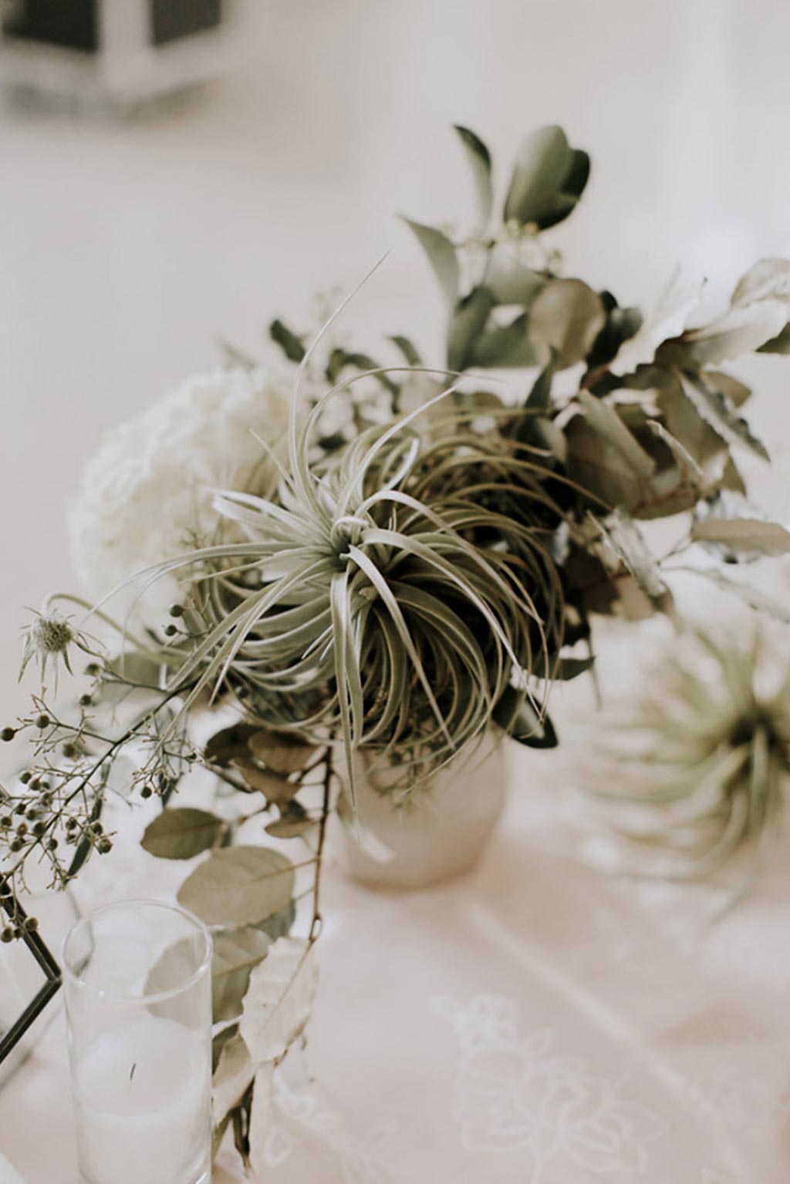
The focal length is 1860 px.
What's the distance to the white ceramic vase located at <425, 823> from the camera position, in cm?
96.2cm
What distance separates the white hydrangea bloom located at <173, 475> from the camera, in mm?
920mm
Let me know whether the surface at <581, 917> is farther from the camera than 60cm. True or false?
True
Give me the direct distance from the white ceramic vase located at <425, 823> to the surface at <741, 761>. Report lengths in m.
0.198m
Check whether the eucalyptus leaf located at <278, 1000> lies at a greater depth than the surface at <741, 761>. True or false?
False
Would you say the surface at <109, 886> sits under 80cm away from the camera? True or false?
False
